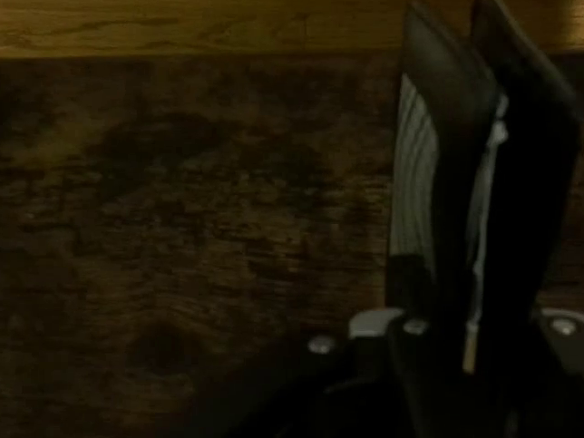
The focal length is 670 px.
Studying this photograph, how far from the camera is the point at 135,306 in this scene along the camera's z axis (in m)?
0.30

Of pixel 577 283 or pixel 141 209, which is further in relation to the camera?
pixel 141 209

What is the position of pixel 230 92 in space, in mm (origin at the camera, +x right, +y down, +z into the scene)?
(-25, -52, 279)

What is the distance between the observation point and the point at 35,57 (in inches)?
11.63

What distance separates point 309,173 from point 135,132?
7.7 cm

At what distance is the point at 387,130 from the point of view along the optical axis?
0.27 metres

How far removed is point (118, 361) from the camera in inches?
12.22

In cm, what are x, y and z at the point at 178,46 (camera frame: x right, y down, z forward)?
(-4.7, -7.1, 28.2)

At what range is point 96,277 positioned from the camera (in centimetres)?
30.5

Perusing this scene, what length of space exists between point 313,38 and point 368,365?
181 millimetres

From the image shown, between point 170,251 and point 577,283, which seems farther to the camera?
point 170,251

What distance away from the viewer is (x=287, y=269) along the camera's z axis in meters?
0.29

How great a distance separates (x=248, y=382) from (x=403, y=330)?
3.2cm

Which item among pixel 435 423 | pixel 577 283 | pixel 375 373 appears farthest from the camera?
pixel 577 283

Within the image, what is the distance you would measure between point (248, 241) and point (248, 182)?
0.03 metres

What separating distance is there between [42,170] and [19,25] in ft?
0.20

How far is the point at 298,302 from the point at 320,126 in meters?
0.08

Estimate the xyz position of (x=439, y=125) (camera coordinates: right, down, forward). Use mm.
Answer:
(31, -19, 137)

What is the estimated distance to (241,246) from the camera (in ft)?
0.95

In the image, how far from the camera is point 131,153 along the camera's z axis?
29.1 cm

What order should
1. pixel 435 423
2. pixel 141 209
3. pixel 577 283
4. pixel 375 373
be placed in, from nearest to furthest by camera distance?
pixel 435 423, pixel 375 373, pixel 577 283, pixel 141 209

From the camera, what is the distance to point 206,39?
279mm

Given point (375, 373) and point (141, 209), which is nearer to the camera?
point (375, 373)
